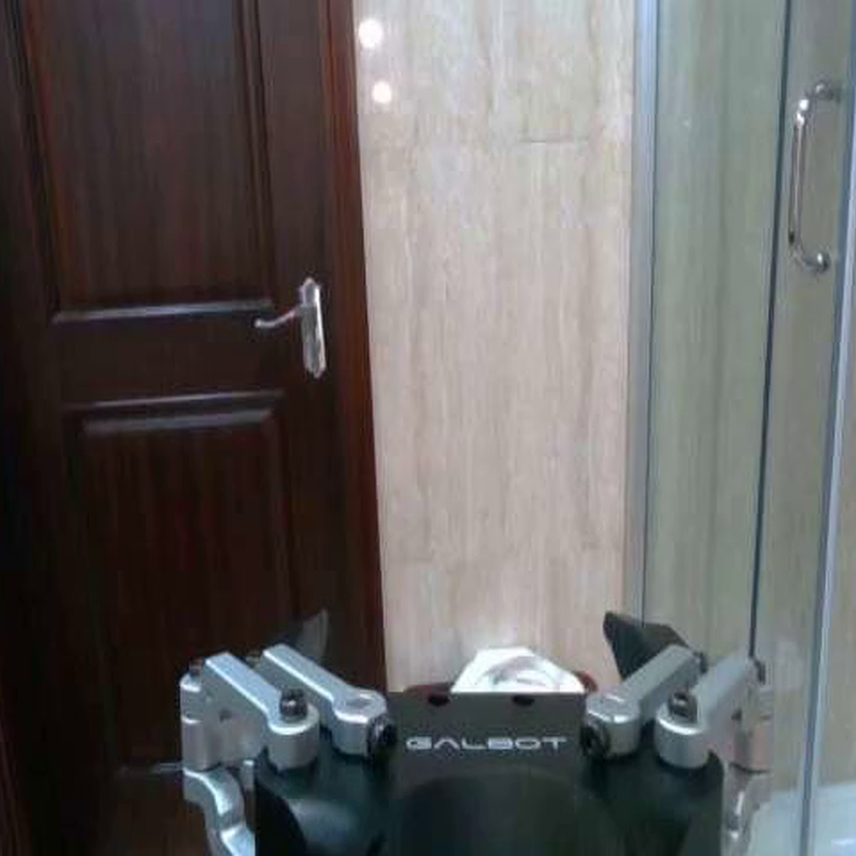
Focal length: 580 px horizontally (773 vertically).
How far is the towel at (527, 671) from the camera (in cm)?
112.3
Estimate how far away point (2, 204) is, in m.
1.102
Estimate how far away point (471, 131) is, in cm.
105.5
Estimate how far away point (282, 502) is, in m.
1.219
